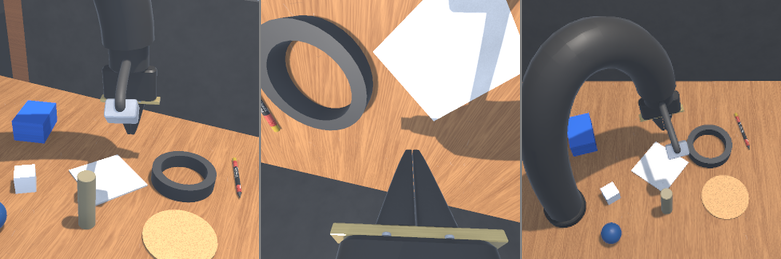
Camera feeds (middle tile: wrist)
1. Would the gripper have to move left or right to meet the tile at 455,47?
right
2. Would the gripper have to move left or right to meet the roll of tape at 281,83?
left
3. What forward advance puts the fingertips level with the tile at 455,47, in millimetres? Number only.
45
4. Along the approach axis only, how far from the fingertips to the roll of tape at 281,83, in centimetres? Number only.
4.8
